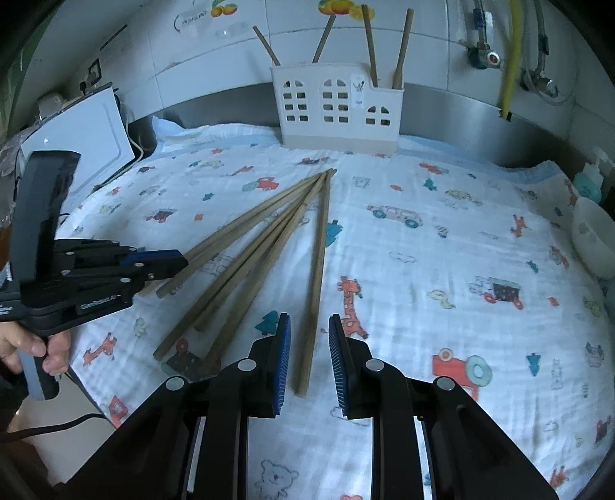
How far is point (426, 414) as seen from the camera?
61 millimetres

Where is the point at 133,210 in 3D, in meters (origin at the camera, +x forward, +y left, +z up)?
(0.283, 0.263, 0.077)

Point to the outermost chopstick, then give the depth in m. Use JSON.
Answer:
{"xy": [317, 269], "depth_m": 0.176}

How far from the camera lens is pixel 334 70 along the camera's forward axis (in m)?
0.239

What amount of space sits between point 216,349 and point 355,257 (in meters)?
0.123

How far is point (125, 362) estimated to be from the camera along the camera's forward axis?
0.129 m

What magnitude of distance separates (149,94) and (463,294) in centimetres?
76.7

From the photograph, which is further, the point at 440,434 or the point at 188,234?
the point at 188,234

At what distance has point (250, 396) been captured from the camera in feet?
0.219

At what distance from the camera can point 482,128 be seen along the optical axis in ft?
0.950

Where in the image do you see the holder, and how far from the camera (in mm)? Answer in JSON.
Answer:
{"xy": [338, 112], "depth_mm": 289}

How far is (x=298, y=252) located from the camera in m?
0.191

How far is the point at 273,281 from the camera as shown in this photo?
0.570 ft

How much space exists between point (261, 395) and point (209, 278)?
0.438 ft

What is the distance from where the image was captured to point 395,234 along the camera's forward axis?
199mm

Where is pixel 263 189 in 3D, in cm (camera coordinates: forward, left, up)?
(26.8, 5.1, 8.6)

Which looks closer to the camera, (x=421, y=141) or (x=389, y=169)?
(x=389, y=169)

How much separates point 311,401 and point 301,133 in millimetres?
354

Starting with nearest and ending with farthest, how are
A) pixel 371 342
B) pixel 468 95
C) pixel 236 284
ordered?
1. pixel 371 342
2. pixel 236 284
3. pixel 468 95
